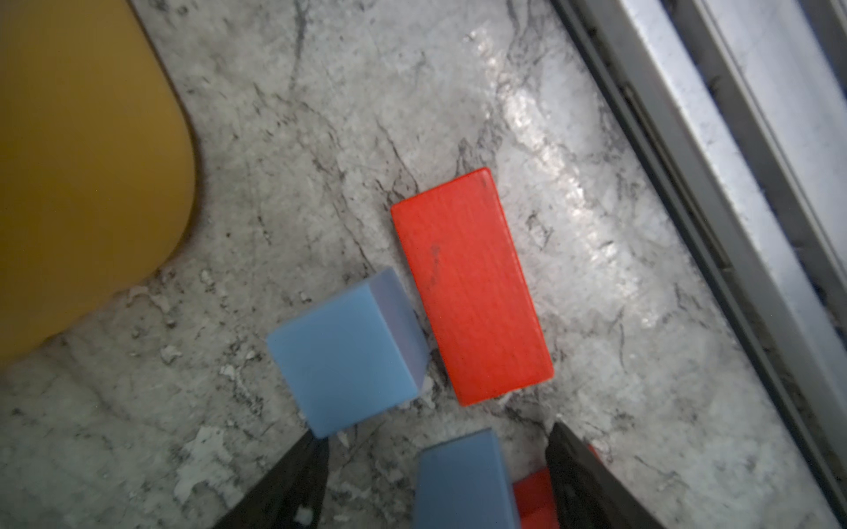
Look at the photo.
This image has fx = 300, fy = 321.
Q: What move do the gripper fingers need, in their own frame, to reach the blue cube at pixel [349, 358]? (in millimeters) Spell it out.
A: Twenty millimetres to the left / thirty-eight millimetres up / eight millimetres back.
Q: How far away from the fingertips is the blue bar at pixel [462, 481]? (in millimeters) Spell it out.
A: Fourteen millimetres.
